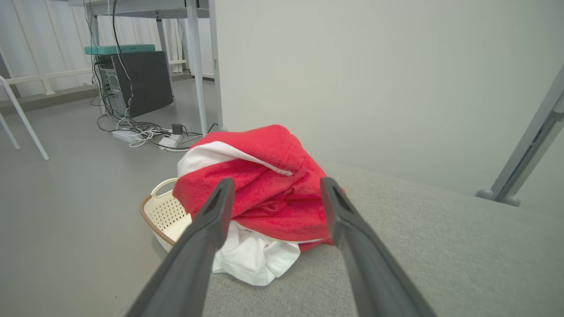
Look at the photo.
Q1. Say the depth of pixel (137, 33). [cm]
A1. About 282.9 cm

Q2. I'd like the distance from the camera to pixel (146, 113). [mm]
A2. About 1929 mm

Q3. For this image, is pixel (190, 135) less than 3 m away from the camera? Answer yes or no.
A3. Yes

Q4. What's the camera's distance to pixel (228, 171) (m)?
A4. About 0.198 m

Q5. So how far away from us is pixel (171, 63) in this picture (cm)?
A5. About 340.8 cm

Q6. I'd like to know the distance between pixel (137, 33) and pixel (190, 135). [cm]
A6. About 241.9 cm

